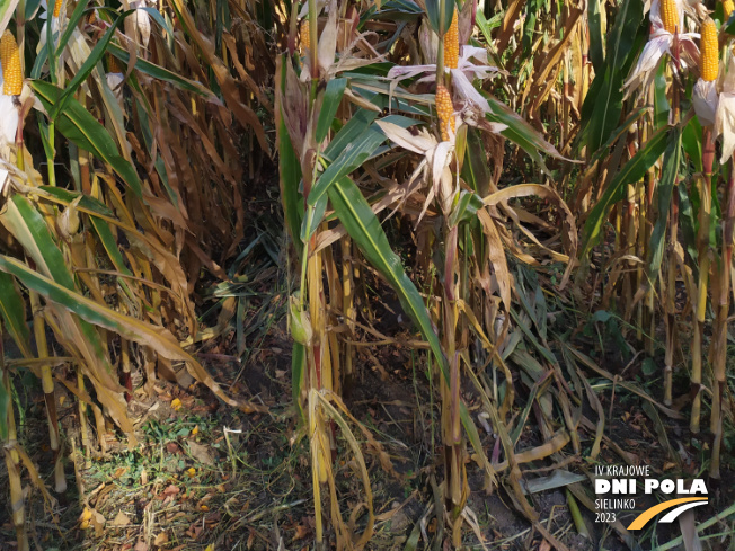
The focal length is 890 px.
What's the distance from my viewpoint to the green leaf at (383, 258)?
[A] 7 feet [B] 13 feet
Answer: A
